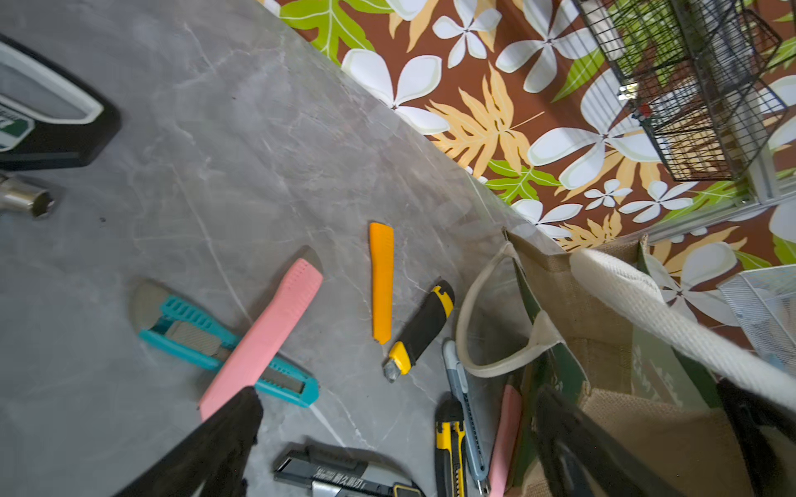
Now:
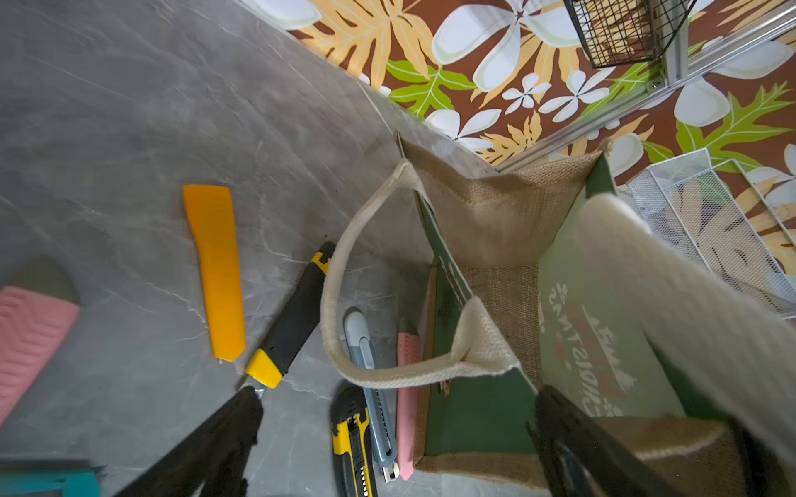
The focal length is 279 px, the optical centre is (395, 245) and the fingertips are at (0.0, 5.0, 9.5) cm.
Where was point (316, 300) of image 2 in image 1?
[438, 318]
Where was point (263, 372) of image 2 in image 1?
[400, 358]
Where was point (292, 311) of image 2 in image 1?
[420, 322]
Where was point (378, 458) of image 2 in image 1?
[472, 470]
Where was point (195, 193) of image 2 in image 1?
[376, 227]
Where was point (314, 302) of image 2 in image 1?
[435, 320]
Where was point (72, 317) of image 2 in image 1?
[319, 283]
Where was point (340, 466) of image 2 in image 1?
[442, 460]
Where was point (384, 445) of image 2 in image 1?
[478, 461]
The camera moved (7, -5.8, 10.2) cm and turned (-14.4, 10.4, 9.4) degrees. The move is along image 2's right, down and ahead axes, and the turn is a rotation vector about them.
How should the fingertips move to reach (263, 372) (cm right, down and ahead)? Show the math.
In image 1: (400, 358)
Lens distortion: small
Corrected for the turn = (400, 358) rotated by (14.4, -10.4, -9.4) degrees = (362, 285)
Shift in x = 362 − 263 = 99 px
Pixels from centre = 362 − 395 = -33 px
Depth = (focal length × move right − pixels from centre × move ahead) ÷ shift = (279 × 7 − (-33) × 10.2) ÷ 99 = (1953 − (-336.6)) ÷ 99 = 2289.6 ÷ 99 = 23.1 cm
Right of the camera ≈ -11.0 cm
Down from the camera ≈ 9.8 cm
From the fingertips = (right, down, depth) − fingertips = (-11.0, 9.8, 23.1) − (0.0, 5.0, 9.5) = (-11.0, 4.8, 13.6) cm
Would closing now pinch that exact spot? no
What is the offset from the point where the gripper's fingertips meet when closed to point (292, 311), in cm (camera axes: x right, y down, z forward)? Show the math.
In image 1: (420, 322)
Lens distortion: small
Corrected for the turn = (420, 322) rotated by (14.4, -10.4, -9.4) degrees = (375, 249)
Shift in x = 375 − 292 = 83 px
Pixels from centre = 375 − 395 = -20 px
Depth = (focal length × move right − pixels from centre × move ahead) ÷ shift = (279 × 7 − (-20) × 10.2) ÷ 83 = (1953 − (-204)) ÷ 83 = 2157 ÷ 83 = 26.0 cm
Right of the camera ≈ -9.6 cm
Down from the camera ≈ 5.7 cm
From the fingertips = (right, down, depth) − fingertips = (-9.6, 5.7, 26.0) − (0.0, 5.0, 9.5) = (-9.6, 0.7, 16.5) cm
Would closing now pinch that exact spot? no
